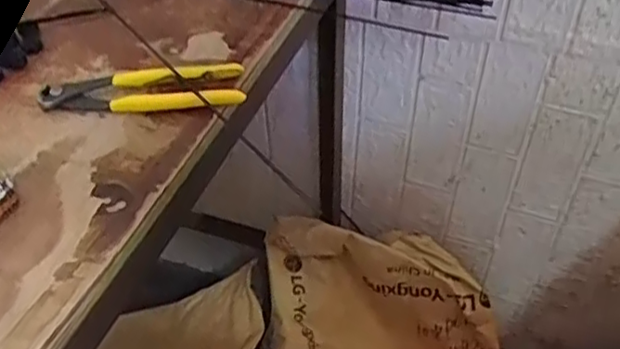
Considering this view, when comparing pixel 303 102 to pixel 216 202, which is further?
pixel 216 202

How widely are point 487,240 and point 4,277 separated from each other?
27.25 inches

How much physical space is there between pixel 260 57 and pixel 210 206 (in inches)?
22.08

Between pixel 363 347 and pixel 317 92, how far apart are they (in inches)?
17.02

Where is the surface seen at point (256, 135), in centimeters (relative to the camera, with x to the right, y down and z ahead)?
(-8.1, -6.0, 99.5)

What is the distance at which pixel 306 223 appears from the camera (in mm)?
968

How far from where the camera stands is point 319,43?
0.831 metres

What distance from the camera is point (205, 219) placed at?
1135mm

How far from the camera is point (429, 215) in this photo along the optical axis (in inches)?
37.74

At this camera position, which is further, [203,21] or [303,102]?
[303,102]

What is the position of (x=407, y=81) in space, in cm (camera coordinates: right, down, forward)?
(12.0, -11.4, 80.6)

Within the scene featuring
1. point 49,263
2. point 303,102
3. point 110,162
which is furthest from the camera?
point 303,102

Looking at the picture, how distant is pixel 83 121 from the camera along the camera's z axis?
1.714 feet

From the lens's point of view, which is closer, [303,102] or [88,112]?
[88,112]

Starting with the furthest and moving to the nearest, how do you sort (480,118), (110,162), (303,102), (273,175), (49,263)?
(273,175), (303,102), (480,118), (110,162), (49,263)

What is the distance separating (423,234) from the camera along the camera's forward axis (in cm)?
96.5

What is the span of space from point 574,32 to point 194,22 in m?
0.372

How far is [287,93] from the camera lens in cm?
92.0

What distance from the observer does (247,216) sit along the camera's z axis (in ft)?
3.617

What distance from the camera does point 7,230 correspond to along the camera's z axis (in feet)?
1.474

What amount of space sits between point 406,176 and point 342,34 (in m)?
0.235

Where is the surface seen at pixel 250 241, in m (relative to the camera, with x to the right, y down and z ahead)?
(-0.102, 0.114, 1.122)

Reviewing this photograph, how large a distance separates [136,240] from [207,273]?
77.8 cm
